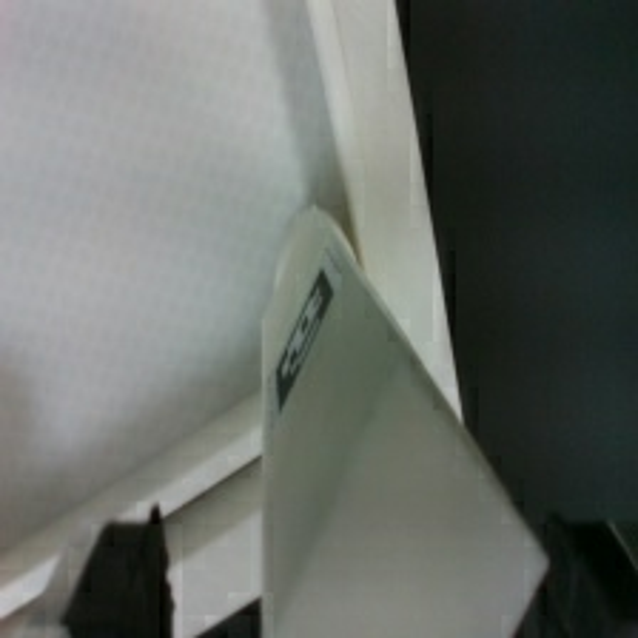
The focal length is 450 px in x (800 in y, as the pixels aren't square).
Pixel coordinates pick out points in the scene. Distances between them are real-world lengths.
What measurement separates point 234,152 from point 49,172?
0.240ft

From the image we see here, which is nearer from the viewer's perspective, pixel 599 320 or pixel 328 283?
pixel 328 283

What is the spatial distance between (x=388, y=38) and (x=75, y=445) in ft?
0.53

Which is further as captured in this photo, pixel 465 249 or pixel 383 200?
pixel 465 249

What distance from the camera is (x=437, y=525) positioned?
67mm

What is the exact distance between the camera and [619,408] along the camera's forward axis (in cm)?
22.0

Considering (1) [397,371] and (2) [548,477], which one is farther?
(2) [548,477]

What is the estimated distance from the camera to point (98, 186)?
18.3cm

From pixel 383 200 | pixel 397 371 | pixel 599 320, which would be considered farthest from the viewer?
pixel 599 320

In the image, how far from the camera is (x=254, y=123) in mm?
185

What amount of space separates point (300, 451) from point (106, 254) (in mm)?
134

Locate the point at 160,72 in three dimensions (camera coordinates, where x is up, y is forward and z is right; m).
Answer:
(0.054, 0.179, -0.065)

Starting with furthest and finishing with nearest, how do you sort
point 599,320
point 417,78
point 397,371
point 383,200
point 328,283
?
point 599,320, point 417,78, point 383,200, point 328,283, point 397,371

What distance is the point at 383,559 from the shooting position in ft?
0.22

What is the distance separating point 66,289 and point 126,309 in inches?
0.94

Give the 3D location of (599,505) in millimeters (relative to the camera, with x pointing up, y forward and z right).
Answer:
(-54, 226, 138)

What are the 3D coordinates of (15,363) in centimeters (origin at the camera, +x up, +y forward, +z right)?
(-1.2, 18.9, -12.9)

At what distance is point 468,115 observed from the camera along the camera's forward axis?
193 millimetres

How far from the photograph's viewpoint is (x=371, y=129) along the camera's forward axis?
0.537 feet

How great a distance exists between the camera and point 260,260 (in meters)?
0.19

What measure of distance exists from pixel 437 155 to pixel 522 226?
4.4 centimetres

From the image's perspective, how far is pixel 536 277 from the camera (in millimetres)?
206

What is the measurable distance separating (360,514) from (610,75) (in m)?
0.19
